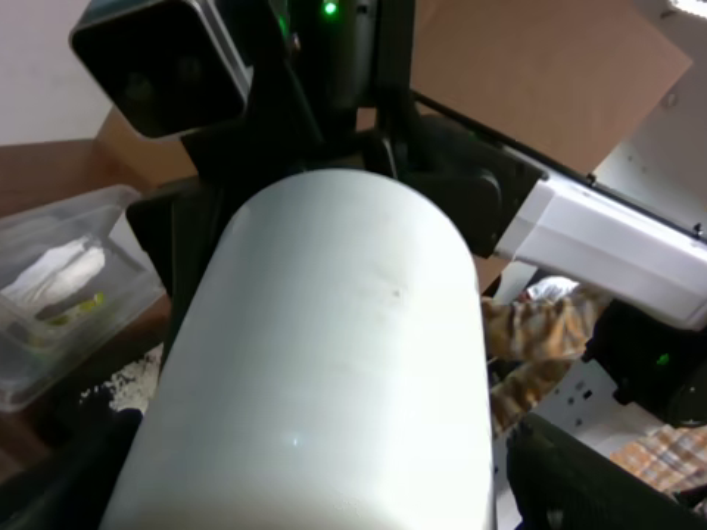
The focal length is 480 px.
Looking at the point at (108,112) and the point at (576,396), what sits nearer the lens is the point at (576,396).
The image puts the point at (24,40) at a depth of 24.7 in.
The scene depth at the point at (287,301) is 3.2 in.
